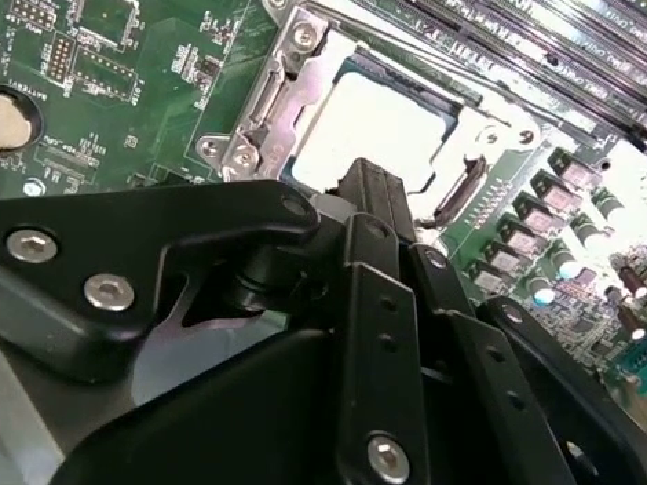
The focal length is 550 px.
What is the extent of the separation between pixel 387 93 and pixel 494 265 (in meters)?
0.080

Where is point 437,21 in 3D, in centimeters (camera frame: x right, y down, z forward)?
(3.5, -6.7, 16.4)

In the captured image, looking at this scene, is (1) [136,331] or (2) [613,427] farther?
(2) [613,427]

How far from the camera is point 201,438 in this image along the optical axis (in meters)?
0.063

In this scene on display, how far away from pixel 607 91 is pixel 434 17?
6.2 centimetres

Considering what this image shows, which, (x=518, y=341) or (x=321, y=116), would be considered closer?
(x=518, y=341)

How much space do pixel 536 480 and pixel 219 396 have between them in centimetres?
4.1

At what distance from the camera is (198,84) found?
7.07 inches

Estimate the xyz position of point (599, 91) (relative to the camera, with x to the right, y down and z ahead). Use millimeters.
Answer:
(89, -49, 174)

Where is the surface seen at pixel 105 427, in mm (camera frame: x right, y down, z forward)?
(-24, 21, 61)

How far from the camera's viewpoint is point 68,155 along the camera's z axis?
196mm

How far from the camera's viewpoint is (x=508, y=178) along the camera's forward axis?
0.637 ft

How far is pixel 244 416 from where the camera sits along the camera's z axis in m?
0.068

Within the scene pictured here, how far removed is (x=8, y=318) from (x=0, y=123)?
0.470 ft

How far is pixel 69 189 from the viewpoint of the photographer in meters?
0.204

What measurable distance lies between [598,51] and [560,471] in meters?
0.141

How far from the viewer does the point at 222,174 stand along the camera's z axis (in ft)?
0.630

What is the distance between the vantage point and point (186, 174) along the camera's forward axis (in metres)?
0.198

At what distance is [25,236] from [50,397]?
22 mm

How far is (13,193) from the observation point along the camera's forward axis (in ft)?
0.674

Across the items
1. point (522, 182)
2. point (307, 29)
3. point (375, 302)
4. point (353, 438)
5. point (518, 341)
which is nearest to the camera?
point (353, 438)

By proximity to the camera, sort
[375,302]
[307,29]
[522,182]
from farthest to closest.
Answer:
1. [522,182]
2. [307,29]
3. [375,302]

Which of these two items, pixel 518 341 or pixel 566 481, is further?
pixel 518 341
